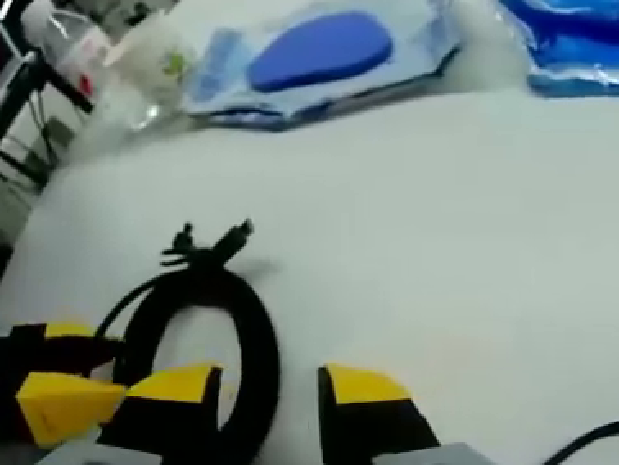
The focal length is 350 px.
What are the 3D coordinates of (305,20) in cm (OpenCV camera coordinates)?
(0.2, -16.7, 23.7)

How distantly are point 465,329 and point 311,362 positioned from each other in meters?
0.060

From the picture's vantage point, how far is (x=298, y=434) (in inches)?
4.63

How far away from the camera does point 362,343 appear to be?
12.6cm

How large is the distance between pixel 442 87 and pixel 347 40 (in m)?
0.075

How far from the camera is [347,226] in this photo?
6.03 inches

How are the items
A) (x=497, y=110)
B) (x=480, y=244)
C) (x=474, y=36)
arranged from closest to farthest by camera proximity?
(x=480, y=244) < (x=497, y=110) < (x=474, y=36)

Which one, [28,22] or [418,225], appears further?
[28,22]

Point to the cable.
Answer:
(203,326)

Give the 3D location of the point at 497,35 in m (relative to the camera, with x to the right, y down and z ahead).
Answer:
(0.119, -0.114, 0.163)

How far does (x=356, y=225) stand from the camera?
15.2 centimetres

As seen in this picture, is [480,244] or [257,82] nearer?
[480,244]

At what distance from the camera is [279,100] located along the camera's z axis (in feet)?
0.691

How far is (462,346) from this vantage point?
0.358ft

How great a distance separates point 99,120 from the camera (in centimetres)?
41.5

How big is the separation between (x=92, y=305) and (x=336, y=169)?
0.636 ft

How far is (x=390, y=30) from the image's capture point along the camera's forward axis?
188 mm

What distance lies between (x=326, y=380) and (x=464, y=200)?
0.291ft
